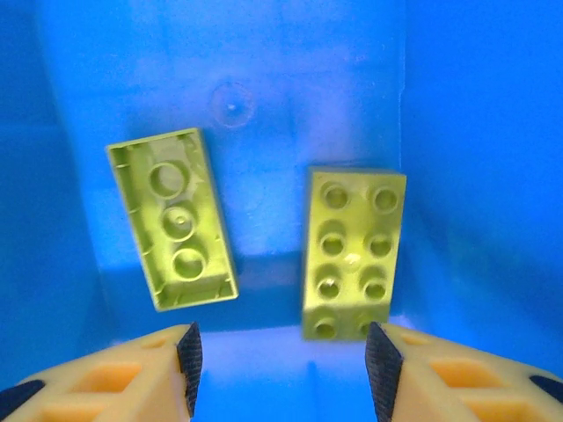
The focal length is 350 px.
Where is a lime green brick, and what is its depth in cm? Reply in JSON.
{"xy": [163, 175], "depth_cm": 11.9}
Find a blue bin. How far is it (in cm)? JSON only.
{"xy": [435, 91], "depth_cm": 10.4}
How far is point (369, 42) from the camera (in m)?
0.121
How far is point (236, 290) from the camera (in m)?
0.129
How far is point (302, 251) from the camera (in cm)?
13.9
